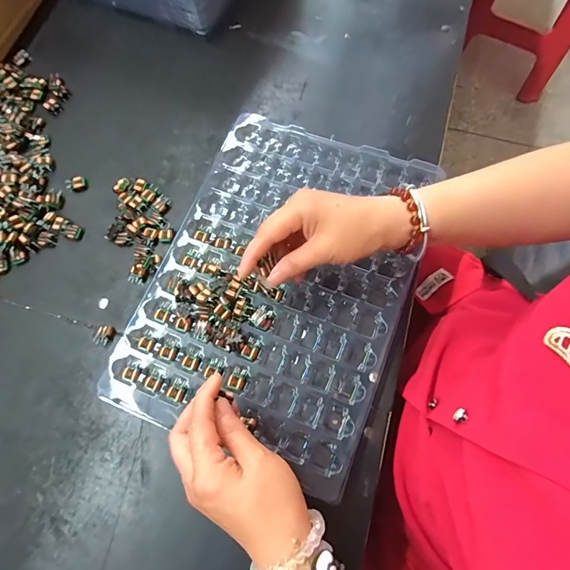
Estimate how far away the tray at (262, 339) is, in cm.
36.6
